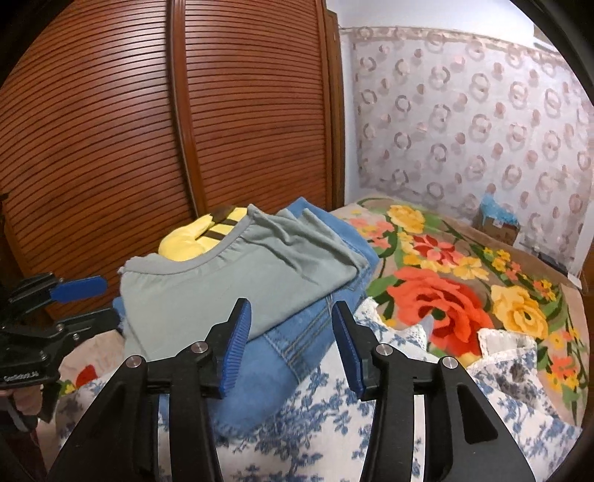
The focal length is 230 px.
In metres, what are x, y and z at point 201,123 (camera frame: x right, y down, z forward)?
(-0.282, -0.386, 0.609)

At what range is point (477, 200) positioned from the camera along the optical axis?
1285 millimetres

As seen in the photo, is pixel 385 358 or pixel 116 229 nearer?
pixel 385 358

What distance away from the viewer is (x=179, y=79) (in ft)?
1.604

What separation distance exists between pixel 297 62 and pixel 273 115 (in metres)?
0.291

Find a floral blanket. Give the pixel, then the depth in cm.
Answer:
(446, 296), 61.1 cm

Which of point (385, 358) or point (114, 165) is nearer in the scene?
point (385, 358)

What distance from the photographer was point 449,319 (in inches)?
21.11

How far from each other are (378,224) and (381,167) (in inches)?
43.33

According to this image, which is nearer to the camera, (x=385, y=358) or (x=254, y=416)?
(x=385, y=358)

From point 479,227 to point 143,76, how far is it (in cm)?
197.4

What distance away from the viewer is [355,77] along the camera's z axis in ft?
5.086

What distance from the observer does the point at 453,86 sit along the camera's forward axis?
1031 mm

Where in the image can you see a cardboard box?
(497, 226)

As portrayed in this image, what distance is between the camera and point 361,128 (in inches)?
70.05

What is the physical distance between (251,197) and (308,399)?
760 mm

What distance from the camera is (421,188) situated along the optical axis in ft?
5.346

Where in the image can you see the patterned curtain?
(482, 111)

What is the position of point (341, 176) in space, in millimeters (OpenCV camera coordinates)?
(468, -639, 2003)

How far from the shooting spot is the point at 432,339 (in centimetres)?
49.1
